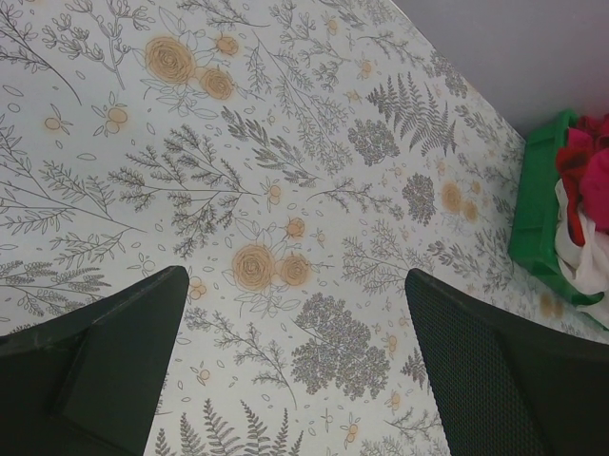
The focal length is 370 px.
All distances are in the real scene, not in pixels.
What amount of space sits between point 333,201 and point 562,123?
1.322 feet

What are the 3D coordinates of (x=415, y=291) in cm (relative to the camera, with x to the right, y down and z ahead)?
(4.4, 2.2, 13.9)

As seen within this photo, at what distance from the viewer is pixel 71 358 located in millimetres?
78

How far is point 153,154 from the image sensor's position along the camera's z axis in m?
0.28

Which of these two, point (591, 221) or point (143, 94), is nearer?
point (143, 94)

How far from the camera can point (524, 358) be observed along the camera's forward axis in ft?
0.23

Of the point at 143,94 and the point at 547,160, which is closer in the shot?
the point at 143,94

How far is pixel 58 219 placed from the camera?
246mm

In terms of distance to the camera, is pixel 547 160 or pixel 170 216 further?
pixel 547 160

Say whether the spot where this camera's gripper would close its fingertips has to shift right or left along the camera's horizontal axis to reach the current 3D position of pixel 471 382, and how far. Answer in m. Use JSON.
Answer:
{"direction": "right", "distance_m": 0.045}

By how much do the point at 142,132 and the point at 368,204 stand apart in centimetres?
22.9

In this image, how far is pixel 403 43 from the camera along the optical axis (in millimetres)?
453

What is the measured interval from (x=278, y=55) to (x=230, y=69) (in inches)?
2.20

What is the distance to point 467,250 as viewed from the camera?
0.48 meters

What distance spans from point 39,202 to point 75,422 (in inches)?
8.29

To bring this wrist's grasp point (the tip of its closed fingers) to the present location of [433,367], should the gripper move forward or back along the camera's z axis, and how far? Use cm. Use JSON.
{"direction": "back", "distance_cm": 2.9}

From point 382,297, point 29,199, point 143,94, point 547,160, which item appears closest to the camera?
point 29,199

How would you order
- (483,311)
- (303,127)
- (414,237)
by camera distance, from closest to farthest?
(483,311) < (303,127) < (414,237)

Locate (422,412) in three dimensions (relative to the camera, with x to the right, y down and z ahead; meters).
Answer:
(0.136, 0.198, 0.404)

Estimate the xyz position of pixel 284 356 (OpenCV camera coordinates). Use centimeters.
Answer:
(-1.0, 10.9, 32.4)

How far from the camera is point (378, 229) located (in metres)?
0.40

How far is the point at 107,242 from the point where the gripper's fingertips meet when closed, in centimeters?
17.3

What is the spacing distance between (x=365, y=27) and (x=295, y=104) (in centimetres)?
15.1

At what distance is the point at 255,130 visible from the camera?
0.33 meters

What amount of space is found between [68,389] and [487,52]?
0.59 m

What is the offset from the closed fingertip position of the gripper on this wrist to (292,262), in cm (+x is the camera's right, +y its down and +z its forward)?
(-0.3, 1.0, 18.9)

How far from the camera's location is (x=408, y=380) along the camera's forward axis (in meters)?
0.40
